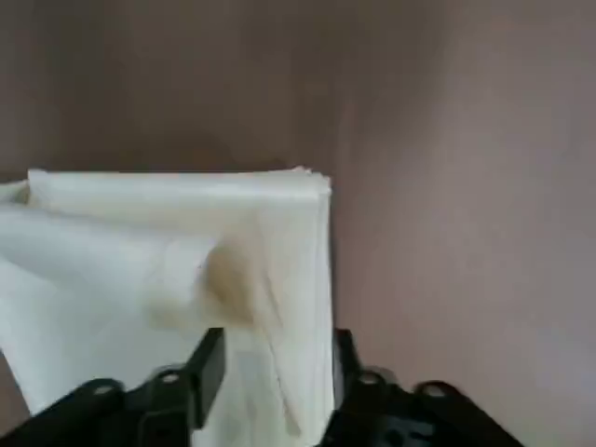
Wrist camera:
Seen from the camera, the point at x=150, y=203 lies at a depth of 20.3 centimetres.
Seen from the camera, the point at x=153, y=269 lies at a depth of 18.6 centimetres.
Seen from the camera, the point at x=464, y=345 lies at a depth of 35.2 centimetres.
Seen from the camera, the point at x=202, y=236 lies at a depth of 20.0 centimetres.
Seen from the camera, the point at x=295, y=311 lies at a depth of 22.8 centimetres.
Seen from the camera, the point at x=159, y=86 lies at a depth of 21.9 centimetres.
